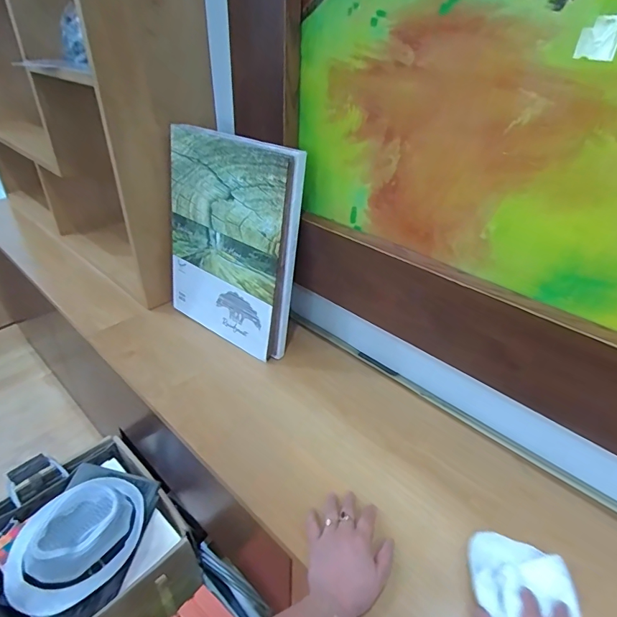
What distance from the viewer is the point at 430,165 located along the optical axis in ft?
1.953

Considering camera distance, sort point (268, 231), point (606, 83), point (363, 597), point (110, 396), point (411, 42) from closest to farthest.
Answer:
point (606, 83), point (363, 597), point (411, 42), point (268, 231), point (110, 396)

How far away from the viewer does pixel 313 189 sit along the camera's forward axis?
0.780m

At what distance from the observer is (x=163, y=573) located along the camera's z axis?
2.805ft

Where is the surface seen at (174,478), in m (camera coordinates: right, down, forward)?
(-0.328, 0.417, 1.020)

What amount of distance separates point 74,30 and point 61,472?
106.0 centimetres

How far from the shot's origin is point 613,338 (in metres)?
0.496

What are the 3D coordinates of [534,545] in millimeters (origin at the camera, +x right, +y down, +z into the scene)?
(303, 319, 558)

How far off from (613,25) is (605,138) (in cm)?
10.2

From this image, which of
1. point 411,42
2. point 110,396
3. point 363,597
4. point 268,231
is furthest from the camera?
point 110,396

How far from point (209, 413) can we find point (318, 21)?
0.667 meters

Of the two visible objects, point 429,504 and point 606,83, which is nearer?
point 606,83

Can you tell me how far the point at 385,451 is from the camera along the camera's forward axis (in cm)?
72.0

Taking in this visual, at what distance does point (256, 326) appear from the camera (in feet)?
2.751

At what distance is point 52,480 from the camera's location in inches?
39.70

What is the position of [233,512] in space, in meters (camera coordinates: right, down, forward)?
(-0.175, 0.472, 0.961)

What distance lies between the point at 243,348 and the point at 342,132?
18.37 inches

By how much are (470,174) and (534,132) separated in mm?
88

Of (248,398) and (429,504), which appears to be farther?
(248,398)

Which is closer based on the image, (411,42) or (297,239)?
(411,42)

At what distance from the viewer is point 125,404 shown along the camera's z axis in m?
1.555

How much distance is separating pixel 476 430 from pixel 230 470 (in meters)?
0.430

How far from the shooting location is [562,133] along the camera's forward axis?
0.467m
